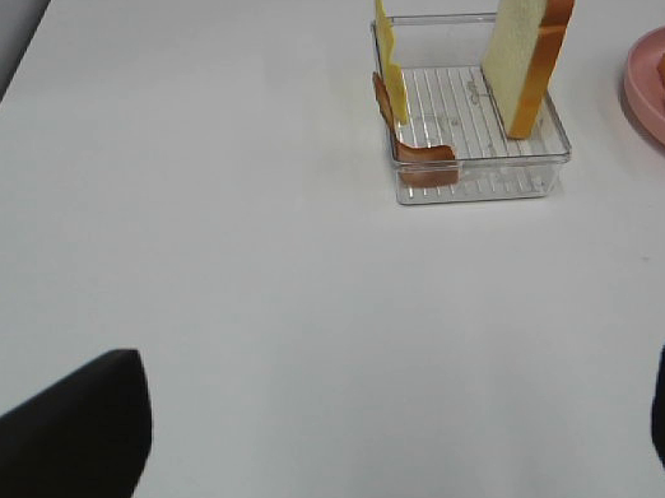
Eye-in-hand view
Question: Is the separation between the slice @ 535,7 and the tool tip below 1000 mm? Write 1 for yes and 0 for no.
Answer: 1

